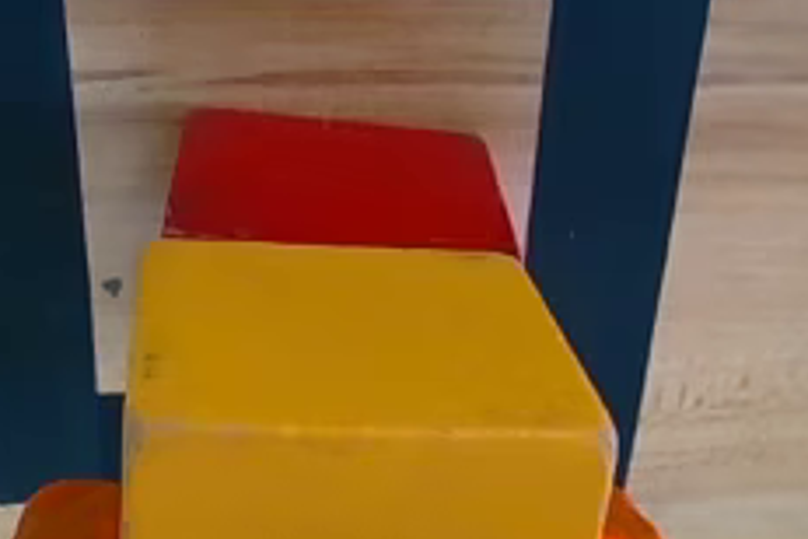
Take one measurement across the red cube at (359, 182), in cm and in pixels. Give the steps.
Real size ≈ 4.0 cm
Endpoints: (175, 172), (497, 190)
Size in the image = √((497 - 175)² + (190 - 172)²) = 323 px
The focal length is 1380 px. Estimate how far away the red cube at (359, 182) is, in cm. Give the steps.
Depth = focal length × real size / size in the image = 1380 × 4.0 / 323 = 17.1 cm
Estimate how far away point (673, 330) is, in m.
0.199
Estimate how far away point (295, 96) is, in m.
0.181
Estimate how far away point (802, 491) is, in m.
0.214
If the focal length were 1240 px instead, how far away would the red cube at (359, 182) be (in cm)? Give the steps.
Depth = focal length × real size / size in the image = 1240 × 4.0 / 323 = 15.4 cm
